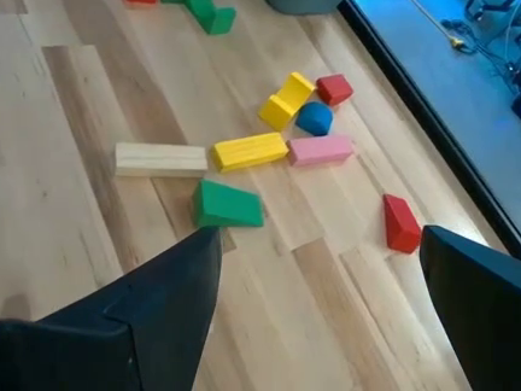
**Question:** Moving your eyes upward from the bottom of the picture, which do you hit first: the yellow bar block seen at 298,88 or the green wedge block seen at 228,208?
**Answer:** the green wedge block

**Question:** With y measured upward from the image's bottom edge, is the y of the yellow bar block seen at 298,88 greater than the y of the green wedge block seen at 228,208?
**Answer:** yes

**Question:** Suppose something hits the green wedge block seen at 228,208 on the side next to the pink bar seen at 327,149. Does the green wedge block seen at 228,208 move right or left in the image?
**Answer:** left

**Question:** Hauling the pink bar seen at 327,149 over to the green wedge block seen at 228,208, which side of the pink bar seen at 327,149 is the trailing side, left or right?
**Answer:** right

